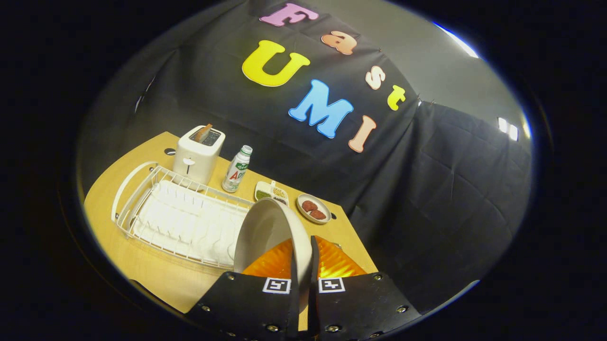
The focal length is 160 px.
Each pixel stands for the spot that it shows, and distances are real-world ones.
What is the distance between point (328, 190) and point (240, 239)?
0.973 m

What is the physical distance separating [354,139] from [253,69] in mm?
796

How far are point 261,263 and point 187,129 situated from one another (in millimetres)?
818

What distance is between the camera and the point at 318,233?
1.957ft

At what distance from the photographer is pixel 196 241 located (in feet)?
0.878

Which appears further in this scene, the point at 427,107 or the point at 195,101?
the point at 427,107

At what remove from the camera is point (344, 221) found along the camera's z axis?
800 millimetres

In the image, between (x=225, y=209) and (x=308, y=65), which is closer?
(x=225, y=209)

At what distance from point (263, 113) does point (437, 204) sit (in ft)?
4.101

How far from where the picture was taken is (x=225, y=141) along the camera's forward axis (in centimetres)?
70.5

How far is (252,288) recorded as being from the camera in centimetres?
5.3

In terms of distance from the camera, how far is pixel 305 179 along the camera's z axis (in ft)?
3.352

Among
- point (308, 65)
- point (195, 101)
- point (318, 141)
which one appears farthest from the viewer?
point (318, 141)

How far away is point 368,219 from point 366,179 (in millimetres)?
395

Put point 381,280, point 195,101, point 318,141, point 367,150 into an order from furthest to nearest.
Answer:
1. point 367,150
2. point 318,141
3. point 195,101
4. point 381,280

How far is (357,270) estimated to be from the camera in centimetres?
7.8

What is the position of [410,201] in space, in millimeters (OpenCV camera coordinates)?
(767, 207, 955)

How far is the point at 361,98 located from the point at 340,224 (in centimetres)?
88.5

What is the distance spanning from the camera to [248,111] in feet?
2.185

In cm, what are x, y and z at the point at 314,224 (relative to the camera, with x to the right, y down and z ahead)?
(3.2, 23.5, 64.1)

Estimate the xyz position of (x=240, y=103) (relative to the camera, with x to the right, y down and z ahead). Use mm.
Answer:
(-320, -405, 628)

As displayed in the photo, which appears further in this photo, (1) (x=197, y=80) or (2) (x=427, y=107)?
(2) (x=427, y=107)

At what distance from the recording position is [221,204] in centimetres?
41.5
